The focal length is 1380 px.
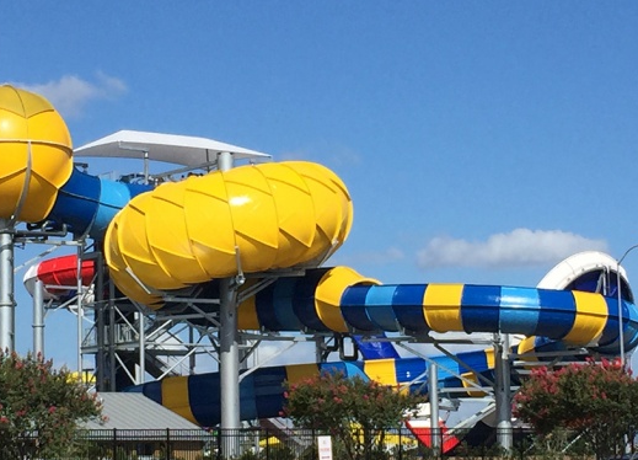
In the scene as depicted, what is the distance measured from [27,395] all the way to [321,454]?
27.0ft

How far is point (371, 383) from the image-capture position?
168 ft

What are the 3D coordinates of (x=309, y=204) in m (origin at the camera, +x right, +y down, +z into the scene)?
(-0.39, -1.01, 55.35)

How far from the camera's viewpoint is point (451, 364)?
230 feet

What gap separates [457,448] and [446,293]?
6.47 m

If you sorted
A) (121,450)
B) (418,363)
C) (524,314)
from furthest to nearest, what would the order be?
(418,363) → (524,314) → (121,450)

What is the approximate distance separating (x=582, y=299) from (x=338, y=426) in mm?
13550

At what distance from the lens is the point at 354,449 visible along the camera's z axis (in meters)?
51.4

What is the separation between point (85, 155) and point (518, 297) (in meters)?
24.6

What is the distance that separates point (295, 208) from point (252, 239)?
7.21 ft

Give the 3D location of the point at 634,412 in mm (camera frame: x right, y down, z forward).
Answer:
(9941, 5746, 43522)

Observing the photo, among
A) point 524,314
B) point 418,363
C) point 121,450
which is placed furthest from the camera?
point 418,363

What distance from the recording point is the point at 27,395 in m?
36.6

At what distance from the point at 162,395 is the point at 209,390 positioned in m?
2.75

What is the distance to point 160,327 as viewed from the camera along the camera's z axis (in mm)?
65231

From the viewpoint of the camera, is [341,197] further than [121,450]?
Yes

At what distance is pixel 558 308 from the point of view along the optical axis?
56.8m

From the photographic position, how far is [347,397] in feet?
163

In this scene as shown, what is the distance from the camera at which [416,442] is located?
63.6m

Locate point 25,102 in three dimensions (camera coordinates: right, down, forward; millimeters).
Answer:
(-11688, -5062, 54742)

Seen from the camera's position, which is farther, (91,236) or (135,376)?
(135,376)

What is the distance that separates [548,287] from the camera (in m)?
67.9

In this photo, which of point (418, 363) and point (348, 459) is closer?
point (348, 459)
